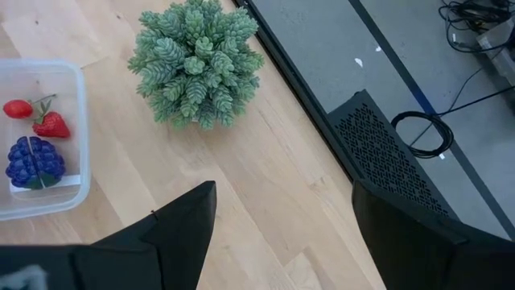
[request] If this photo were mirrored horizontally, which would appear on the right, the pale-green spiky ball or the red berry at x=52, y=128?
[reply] the red berry
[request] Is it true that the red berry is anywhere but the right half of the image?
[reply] yes
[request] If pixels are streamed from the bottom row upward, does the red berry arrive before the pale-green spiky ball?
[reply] yes
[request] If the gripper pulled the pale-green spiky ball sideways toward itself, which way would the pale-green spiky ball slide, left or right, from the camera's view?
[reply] right
